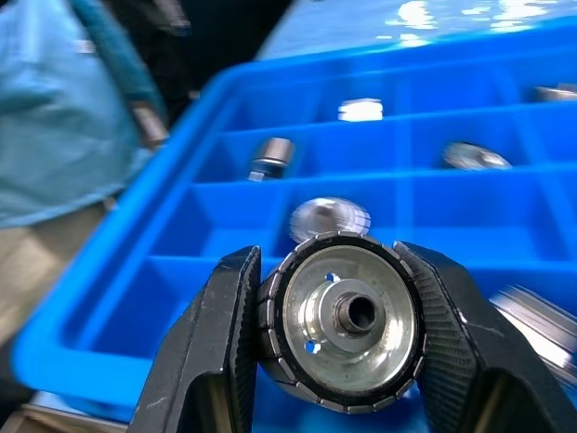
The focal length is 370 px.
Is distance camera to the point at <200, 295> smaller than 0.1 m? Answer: yes
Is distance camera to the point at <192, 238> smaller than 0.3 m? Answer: yes
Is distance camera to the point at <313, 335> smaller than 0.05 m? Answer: no
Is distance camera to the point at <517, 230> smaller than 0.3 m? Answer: yes
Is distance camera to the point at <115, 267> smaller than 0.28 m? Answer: yes
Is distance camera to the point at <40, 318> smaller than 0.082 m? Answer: no
